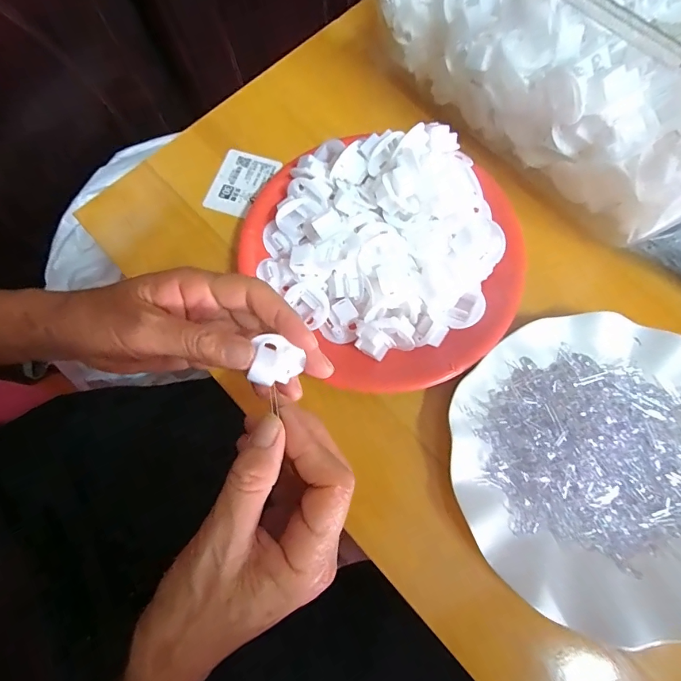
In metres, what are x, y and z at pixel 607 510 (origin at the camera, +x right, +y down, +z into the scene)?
(0.160, 0.102, 0.244)

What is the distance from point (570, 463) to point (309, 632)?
1.108 ft

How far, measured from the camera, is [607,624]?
22.0 centimetres

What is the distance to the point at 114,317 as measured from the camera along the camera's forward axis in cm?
20.9

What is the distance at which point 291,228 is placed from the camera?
0.941ft

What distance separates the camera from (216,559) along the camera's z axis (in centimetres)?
17.1

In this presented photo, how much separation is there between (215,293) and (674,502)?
0.963 ft

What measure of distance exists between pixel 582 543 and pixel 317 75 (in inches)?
16.57

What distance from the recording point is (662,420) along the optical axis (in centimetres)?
25.2

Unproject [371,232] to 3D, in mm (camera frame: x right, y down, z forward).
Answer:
(21, -73, 276)

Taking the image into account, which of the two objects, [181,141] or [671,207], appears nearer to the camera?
[671,207]

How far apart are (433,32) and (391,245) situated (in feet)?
0.534

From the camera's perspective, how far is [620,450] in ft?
0.787

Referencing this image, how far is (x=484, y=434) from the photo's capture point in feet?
0.836

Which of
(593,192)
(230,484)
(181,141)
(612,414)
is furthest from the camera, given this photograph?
(181,141)

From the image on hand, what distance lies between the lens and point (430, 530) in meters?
0.260

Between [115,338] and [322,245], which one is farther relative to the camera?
[322,245]

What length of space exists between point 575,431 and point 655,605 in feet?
0.331

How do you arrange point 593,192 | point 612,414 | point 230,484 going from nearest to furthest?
point 230,484 → point 612,414 → point 593,192

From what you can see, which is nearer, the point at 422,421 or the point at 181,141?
the point at 422,421

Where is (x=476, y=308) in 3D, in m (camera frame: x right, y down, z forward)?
(0.090, -0.021, 0.269)

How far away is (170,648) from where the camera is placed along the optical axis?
17.1 centimetres

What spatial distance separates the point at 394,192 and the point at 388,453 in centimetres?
17.6
